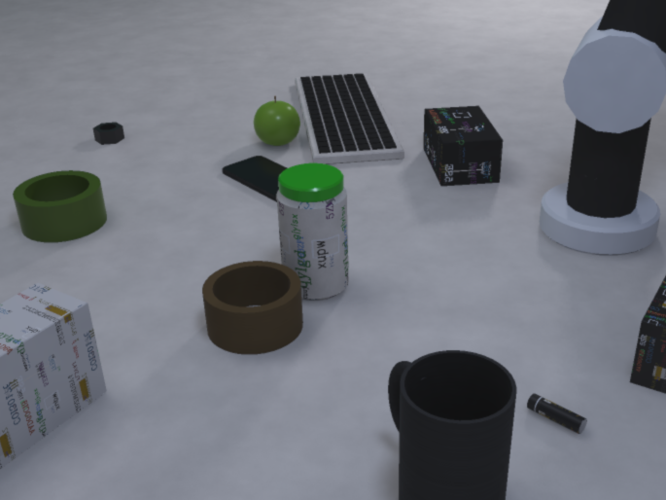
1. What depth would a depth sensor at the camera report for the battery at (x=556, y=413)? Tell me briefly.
Close to 0.695 metres.
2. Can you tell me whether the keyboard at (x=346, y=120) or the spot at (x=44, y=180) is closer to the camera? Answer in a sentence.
The spot at (x=44, y=180) is closer to the camera.
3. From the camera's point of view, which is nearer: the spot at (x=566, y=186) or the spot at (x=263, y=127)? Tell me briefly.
Should be the spot at (x=566, y=186).
